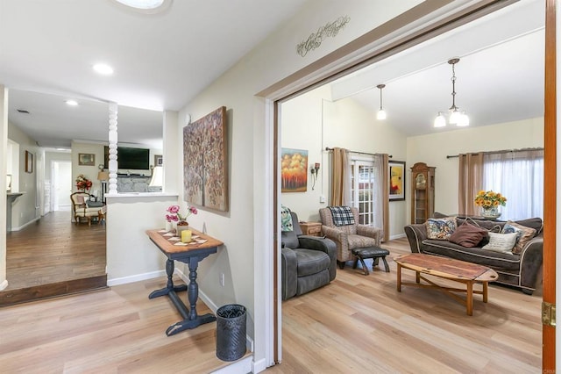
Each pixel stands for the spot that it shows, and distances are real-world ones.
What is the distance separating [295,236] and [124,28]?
3017 mm

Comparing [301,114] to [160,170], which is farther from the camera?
[301,114]

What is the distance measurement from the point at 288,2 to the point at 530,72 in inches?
175

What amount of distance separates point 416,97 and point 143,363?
567 cm

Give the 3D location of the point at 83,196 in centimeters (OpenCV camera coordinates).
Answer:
(-532, 25, 702)

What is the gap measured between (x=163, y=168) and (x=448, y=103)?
17.2 ft

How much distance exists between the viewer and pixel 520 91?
424 centimetres

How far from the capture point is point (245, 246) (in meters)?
2.11

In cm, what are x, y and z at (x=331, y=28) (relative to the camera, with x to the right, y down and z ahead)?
(26, -81, 132)

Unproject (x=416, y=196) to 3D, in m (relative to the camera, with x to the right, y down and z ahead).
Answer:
(3.37, 0.23, 6.41)

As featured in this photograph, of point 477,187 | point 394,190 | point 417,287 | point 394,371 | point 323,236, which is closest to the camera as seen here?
point 394,371

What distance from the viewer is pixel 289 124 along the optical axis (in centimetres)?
453

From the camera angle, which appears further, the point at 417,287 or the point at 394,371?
the point at 417,287

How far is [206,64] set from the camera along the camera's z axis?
2254 millimetres

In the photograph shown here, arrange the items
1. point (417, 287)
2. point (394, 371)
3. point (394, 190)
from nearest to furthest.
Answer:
1. point (394, 371)
2. point (417, 287)
3. point (394, 190)

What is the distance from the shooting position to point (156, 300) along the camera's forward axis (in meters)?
2.93

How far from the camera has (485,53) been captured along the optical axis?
3734 millimetres

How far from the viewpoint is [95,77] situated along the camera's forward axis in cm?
258

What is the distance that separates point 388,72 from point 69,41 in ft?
13.6

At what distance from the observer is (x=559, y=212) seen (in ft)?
2.41

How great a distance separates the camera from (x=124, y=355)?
2.00 meters

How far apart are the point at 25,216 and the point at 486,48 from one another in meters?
9.56

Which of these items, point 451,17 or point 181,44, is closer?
point 451,17
